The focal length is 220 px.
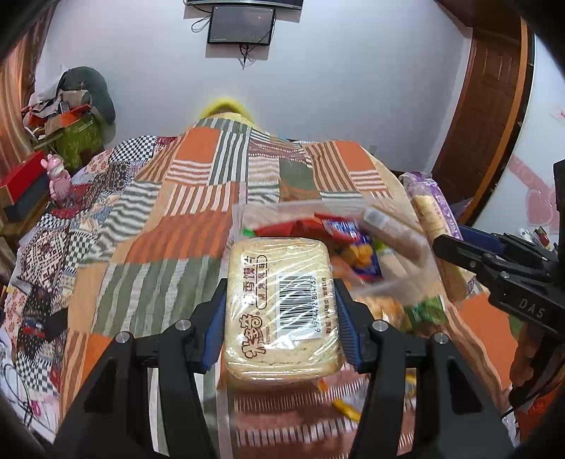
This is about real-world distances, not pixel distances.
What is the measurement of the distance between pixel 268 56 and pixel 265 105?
14.63 inches

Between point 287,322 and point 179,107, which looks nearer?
point 287,322

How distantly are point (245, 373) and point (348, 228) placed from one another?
235mm

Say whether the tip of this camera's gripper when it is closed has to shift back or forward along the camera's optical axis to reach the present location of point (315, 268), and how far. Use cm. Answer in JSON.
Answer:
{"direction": "back", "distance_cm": 2.2}

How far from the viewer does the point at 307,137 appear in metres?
1.595

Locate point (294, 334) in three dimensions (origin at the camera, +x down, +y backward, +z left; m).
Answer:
(0.047, -0.089, -0.005)

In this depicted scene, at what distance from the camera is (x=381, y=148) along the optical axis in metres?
1.771

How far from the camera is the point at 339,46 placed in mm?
1093

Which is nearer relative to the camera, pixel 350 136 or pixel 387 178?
pixel 387 178

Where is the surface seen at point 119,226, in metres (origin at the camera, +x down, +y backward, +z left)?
(-0.004, -0.356, 0.337)

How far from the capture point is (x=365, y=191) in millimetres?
582

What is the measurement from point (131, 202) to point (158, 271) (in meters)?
0.265

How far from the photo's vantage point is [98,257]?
0.269m

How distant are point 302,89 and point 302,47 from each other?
328 millimetres

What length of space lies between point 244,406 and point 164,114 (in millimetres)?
1646

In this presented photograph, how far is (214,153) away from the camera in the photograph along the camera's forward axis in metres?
0.597

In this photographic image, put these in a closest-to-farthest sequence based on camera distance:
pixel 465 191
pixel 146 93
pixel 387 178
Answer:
pixel 387 178
pixel 146 93
pixel 465 191

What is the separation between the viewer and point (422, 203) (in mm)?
148

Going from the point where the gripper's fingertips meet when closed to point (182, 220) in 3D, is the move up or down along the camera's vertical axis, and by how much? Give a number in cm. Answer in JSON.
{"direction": "up", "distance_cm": 5.1}

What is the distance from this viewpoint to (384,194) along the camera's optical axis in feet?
1.894

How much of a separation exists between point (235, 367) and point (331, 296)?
0.186 ft

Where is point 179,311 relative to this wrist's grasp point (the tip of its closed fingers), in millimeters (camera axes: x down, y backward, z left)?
(58, -80, 115)

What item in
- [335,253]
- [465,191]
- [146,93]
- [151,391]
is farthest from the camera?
[465,191]

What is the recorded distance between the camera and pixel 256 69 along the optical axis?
1.155 m

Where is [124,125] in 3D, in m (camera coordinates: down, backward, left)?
(-0.762, -1.147, 1.175)

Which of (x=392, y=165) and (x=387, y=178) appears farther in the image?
(x=392, y=165)

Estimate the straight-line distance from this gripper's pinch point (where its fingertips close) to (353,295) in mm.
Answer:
79
